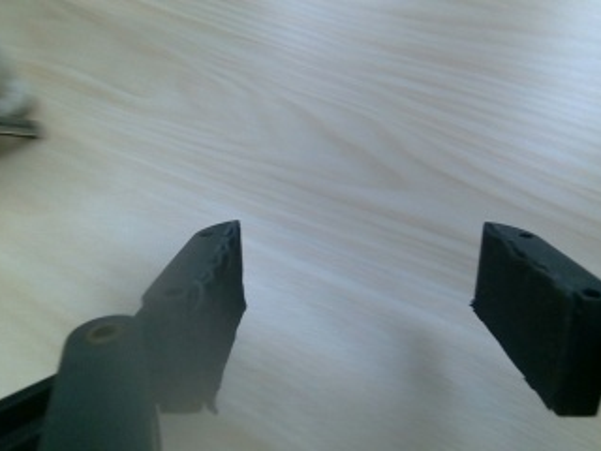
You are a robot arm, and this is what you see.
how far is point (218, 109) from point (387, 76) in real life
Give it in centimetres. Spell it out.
eight centimetres
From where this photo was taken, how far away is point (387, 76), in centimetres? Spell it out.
twenty centimetres
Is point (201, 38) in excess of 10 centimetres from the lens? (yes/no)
yes
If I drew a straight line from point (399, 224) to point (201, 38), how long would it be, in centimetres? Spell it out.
fifteen centimetres
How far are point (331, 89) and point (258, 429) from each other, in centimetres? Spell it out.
fifteen centimetres
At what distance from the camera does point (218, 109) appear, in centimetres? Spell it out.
nineteen centimetres
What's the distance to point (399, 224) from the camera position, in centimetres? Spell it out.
sixteen centimetres
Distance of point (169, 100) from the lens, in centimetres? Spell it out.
twenty centimetres
